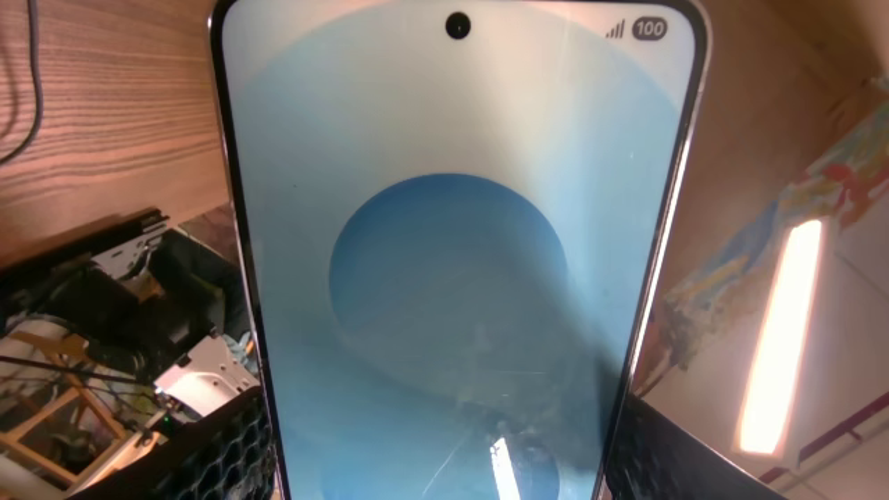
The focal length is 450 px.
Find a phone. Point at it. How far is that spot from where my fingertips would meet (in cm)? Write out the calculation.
Where the fingertips would meet: pixel (441, 410), depth ≈ 9.5 cm
Phone: pixel (459, 132), depth ≈ 6.6 cm
Forward = object depth - fingertip depth = 6.6 - 9.5 = -2.9 cm
Right of the fingertips ≈ 0.3 cm
Down from the fingertips ≈ -5.1 cm
Straight-line distance = √(forward² + right² + down²) = √((-2.9)² + 0.3² + (-5.1)²) = 5.9 cm
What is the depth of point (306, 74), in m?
0.064
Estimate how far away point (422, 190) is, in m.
0.070
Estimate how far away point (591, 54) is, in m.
0.062
